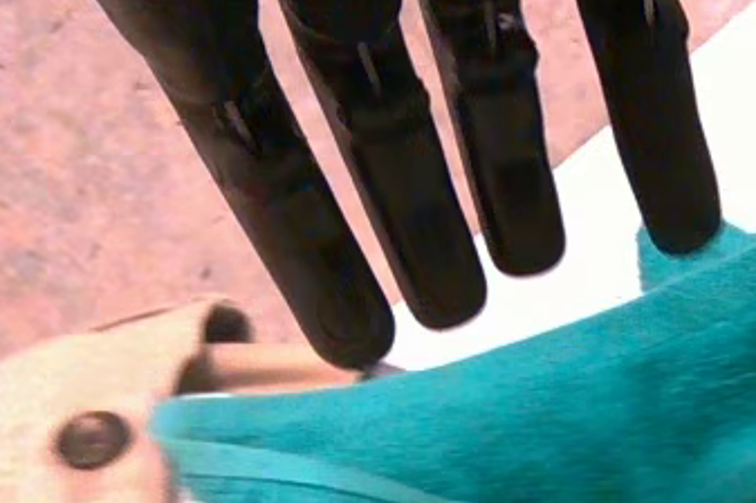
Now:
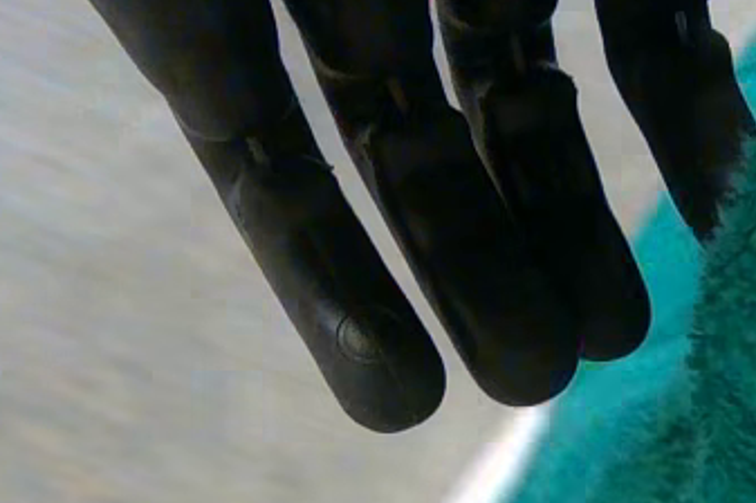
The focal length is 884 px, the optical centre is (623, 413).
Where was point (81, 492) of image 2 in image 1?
[7, 233]
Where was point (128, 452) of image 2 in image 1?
[61, 205]
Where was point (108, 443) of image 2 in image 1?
[43, 191]
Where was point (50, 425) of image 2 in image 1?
out of view
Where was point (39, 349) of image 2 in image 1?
out of view
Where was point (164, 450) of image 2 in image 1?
[98, 211]
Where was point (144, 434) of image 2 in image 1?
[80, 191]
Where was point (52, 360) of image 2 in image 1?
out of view
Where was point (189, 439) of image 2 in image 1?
[124, 206]
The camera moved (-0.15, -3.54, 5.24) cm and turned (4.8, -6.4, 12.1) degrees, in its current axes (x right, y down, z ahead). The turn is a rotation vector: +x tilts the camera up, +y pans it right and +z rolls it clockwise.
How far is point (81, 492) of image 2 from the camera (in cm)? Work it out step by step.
In image 1: (7, 233)
Lens distortion: too large to triangulate
Estimated depth ≈ 50.5 cm
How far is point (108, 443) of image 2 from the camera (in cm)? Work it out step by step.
In image 1: (43, 191)
Lens distortion: too large to triangulate
Estimated depth ≈ 50.6 cm
